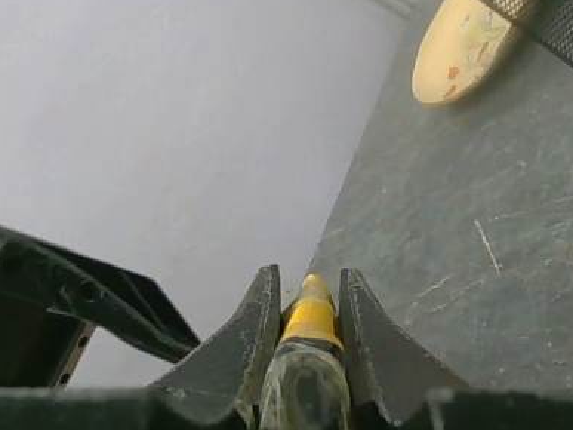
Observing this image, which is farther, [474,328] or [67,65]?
[67,65]

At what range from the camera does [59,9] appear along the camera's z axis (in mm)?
770

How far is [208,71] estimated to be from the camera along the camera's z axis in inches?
32.22

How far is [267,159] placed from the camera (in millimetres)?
834

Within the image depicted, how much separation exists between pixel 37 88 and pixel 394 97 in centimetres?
46.2

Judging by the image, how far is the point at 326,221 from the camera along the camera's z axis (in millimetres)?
817

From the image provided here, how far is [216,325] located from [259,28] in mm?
427

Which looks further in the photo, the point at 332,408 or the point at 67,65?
the point at 67,65

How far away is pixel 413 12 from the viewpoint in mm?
824

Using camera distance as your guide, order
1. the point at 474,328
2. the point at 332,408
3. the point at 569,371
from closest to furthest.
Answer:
the point at 332,408 < the point at 569,371 < the point at 474,328

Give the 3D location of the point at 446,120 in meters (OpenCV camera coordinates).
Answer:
(0.161, -0.095, 0.572)

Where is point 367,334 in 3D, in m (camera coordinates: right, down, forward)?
(0.014, 0.020, 0.097)

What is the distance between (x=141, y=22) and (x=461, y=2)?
431mm

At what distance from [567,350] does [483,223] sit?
14.4 centimetres

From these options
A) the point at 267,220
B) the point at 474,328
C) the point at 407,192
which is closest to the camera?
the point at 474,328

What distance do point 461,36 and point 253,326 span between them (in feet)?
1.874

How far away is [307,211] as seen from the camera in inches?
33.26

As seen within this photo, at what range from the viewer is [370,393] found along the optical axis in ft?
0.235

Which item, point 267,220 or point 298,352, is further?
point 267,220

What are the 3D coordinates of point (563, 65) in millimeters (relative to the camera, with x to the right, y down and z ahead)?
(210, -113, 422)

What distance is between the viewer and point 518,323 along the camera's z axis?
0.352m

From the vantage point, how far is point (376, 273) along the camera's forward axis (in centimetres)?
57.0

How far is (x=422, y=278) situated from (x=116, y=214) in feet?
1.485
